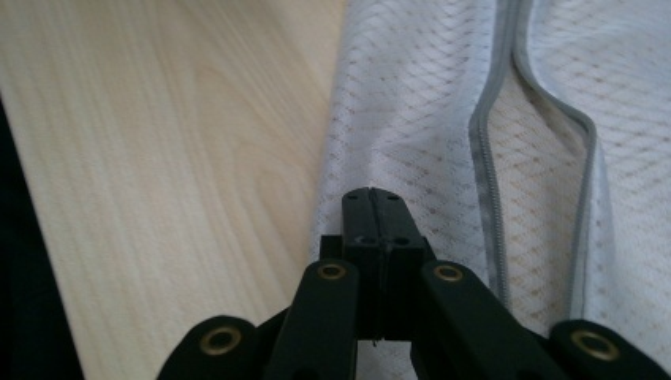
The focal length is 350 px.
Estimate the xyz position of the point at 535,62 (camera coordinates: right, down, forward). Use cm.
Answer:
(7.9, -5.0, 13.4)

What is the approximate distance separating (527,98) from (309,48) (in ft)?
0.283

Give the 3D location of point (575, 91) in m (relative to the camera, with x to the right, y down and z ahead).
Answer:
(0.092, -0.038, 0.130)

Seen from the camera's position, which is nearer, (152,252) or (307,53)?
(152,252)

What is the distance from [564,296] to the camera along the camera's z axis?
0.108 metres

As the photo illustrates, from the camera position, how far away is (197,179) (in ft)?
0.389

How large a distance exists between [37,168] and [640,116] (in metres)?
0.214

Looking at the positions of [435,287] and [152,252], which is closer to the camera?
[435,287]

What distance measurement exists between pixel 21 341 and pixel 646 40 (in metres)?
0.244

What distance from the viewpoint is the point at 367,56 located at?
0.134 m

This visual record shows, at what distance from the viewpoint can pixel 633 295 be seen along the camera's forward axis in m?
0.107

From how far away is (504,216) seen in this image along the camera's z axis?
115mm

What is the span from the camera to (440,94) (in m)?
0.132

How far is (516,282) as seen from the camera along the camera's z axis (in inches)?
4.33

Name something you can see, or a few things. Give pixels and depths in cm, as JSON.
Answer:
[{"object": "zipper", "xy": [486, 160], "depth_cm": 12.0}]

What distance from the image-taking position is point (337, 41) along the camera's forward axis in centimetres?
13.9

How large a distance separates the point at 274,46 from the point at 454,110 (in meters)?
0.075

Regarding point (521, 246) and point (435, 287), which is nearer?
point (435, 287)
